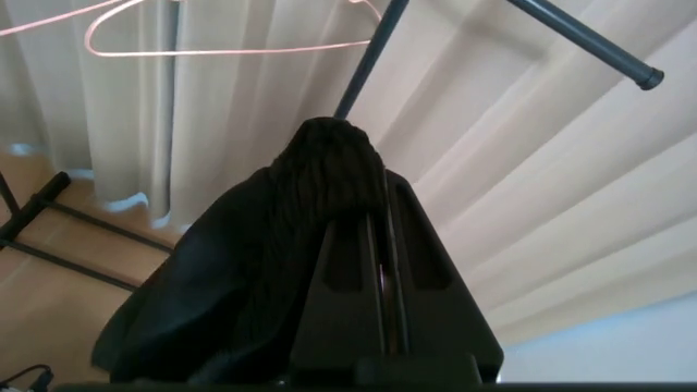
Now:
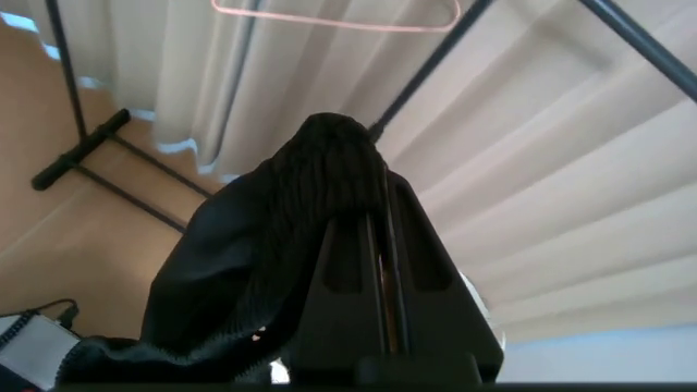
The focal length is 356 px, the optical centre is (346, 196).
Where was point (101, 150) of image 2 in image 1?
[39, 222]
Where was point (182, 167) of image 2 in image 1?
[134, 224]
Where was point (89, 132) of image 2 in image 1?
[21, 205]
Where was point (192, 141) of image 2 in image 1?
[141, 194]
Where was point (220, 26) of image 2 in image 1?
[144, 72]
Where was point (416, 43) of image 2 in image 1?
[348, 60]
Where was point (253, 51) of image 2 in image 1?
[181, 93]
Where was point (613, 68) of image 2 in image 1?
[548, 57]
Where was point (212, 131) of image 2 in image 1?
[157, 182]
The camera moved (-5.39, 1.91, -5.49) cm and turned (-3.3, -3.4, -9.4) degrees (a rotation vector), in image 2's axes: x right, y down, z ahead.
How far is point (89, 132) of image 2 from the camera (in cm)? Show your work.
Same point in image 1: (21, 205)
Lens distortion: too large to triangulate
Estimated depth ≈ 126.8 cm
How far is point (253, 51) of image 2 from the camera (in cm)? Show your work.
Same point in image 1: (181, 93)
Lens distortion: small
With the camera's turn undone = (181, 93) rotated by (3.3, 3.4, 9.4) degrees = (223, 49)
Parallax in x = 223 − 253 = -30 px
Pixels from centre = 223 − 346 = -123 px
Depth = (focal length × move right − pixels from centre × move ahead) / parallax = (356 × (-5.39) − (-123) × (-5.49)) / (-30) = (-1918.84 − 675.27) / (-30) = -2594.11 / (-30) = 86.5 cm
